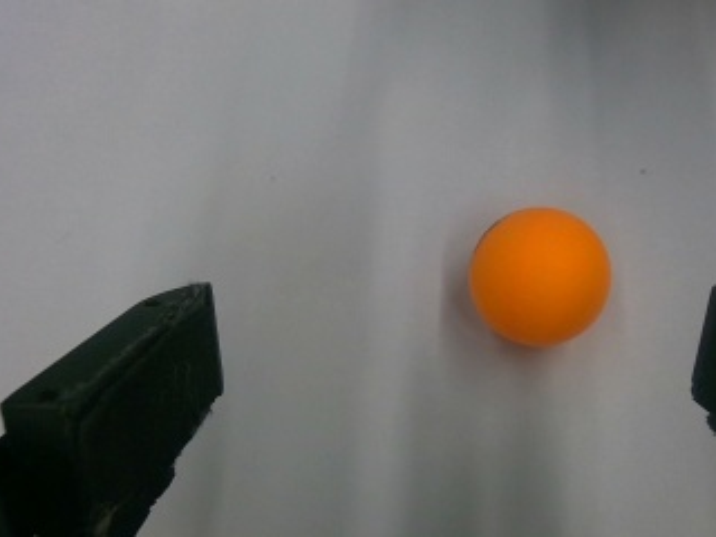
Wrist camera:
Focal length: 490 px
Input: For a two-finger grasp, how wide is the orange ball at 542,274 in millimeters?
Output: about 38 mm
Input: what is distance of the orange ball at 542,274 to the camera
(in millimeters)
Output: about 126 mm
